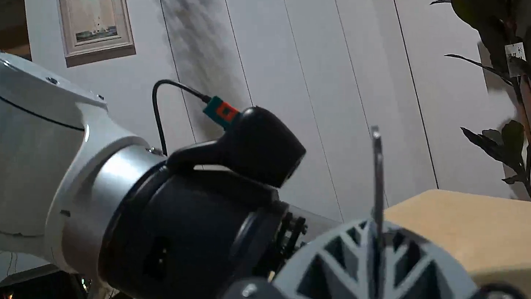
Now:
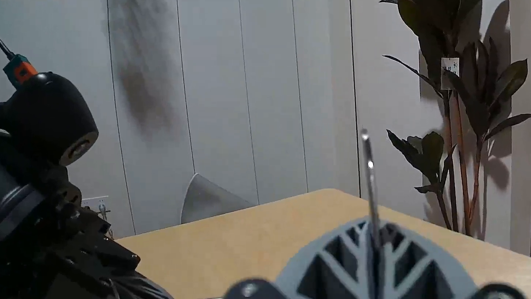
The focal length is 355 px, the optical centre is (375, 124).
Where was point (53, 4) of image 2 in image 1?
[122, 67]
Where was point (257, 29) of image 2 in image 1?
[313, 55]
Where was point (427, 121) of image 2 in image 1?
[499, 111]
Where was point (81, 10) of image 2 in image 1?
[150, 68]
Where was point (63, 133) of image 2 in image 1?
[279, 159]
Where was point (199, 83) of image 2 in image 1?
hidden
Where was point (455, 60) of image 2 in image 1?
[519, 46]
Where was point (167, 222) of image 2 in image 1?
hidden
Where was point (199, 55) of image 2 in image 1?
[266, 89]
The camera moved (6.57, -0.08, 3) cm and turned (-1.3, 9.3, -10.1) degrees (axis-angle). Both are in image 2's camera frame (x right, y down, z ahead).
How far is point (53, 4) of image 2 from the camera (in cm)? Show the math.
In image 1: (122, 67)
Lens distortion: too large to triangulate
Estimated depth: about 167.1 cm
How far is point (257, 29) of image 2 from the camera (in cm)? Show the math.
In image 1: (313, 55)
Lens distortion: small
Without the rotation = (313, 55) rotated by (1.3, -9.3, 10.1) degrees = (266, 28)
Parallax in x = 266 - 257 = 9 px, too small to triangulate
Estimated depth: about 245.8 cm
